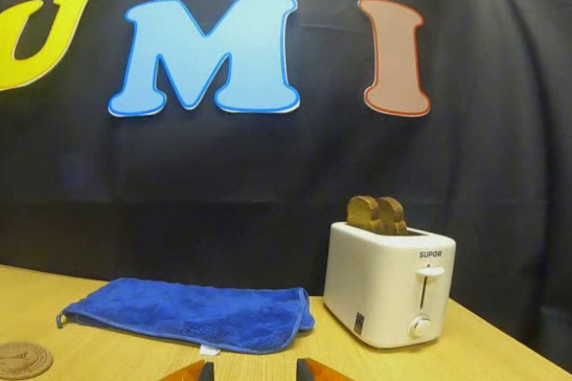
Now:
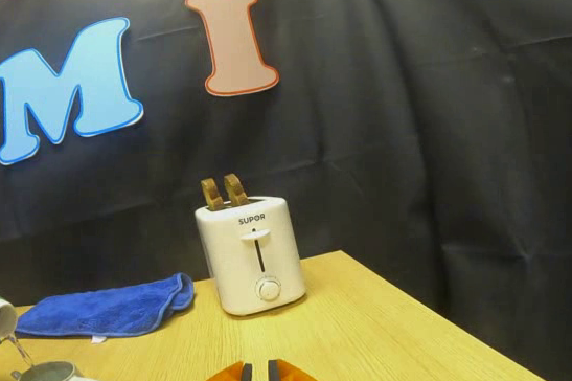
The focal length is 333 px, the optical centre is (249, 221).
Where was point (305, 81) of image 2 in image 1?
[451, 118]
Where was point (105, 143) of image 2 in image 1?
[243, 124]
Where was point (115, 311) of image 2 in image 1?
[236, 320]
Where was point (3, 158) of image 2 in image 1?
[114, 108]
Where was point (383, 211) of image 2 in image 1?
[495, 264]
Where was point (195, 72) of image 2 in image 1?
[353, 78]
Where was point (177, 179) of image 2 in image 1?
[310, 184]
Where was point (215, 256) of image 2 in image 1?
[379, 283]
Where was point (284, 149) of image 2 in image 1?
[419, 181]
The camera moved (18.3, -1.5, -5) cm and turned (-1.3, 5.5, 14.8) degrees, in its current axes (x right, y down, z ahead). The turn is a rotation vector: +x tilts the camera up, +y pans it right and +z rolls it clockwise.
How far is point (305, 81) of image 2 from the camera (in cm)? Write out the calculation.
Same point in image 1: (451, 118)
Lens distortion: too large to triangulate
Depth ≈ 68.9 cm
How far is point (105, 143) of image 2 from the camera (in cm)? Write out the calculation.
Same point in image 1: (243, 124)
Lens distortion: too large to triangulate
Depth ≈ 63.0 cm
